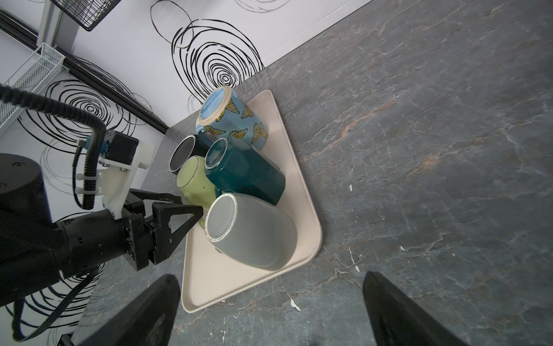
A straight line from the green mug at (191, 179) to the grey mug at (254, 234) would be 5.6 inches long.
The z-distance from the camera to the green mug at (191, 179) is 11.6 inches.
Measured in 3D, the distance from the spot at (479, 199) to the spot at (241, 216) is 8.7 inches.
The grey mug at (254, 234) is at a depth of 8.3 inches.
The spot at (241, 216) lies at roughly 8.0 inches from the camera.
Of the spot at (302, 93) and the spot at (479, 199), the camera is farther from the spot at (302, 93).
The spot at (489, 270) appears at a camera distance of 6.1 inches.
